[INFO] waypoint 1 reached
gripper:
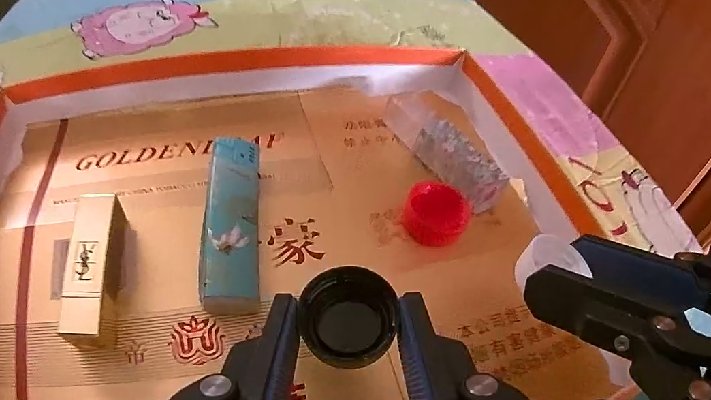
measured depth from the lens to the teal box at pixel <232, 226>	16.2 cm
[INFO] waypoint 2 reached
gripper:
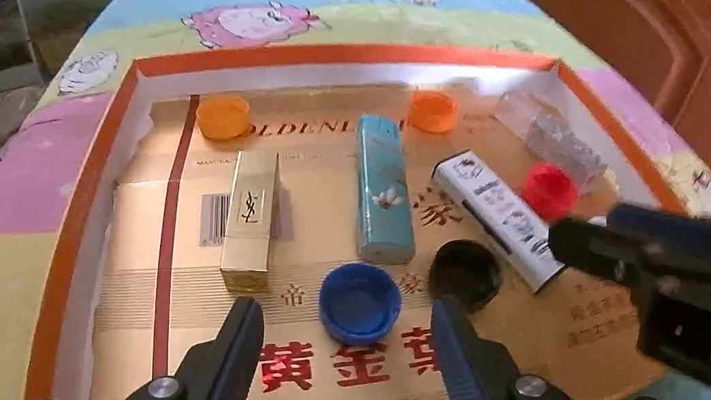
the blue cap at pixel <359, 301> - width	3.1 cm
